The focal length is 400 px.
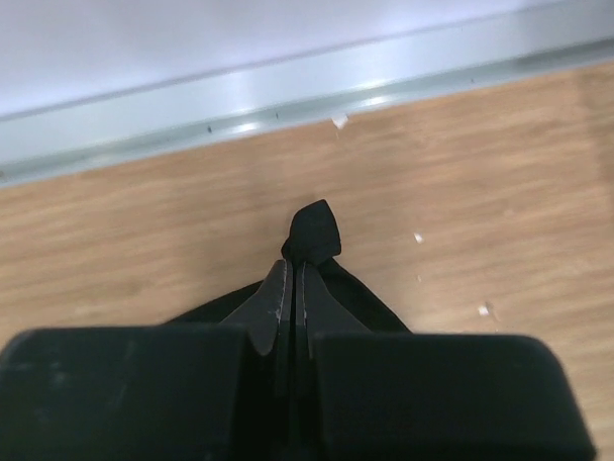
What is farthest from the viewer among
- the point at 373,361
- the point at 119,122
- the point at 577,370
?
the point at 119,122

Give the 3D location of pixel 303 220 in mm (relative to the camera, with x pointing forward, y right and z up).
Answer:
(156, -1, 4)

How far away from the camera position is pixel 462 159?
160 mm

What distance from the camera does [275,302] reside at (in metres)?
0.101

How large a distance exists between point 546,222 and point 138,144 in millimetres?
175

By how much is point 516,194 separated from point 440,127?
40 millimetres

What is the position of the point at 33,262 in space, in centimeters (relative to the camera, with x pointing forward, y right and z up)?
(15.9, -11.2, -1.3)

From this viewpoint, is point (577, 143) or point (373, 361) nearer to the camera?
point (373, 361)

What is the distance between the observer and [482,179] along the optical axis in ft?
0.521

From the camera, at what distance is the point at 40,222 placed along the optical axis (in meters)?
0.161

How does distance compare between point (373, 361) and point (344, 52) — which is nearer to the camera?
point (373, 361)

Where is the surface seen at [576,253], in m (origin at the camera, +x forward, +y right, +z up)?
(0.154, 0.105, -0.009)

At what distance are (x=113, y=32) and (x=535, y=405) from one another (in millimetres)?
206

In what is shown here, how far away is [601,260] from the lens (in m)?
0.154

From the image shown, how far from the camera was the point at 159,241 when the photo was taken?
6.25 inches

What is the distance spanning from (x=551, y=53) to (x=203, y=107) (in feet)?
0.515

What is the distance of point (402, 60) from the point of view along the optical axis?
6.88 inches

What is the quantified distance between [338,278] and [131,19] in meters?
0.147

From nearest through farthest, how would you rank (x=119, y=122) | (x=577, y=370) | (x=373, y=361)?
(x=373, y=361), (x=577, y=370), (x=119, y=122)

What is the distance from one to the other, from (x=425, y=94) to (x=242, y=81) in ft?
0.267

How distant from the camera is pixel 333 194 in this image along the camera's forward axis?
159mm

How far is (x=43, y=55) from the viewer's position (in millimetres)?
176
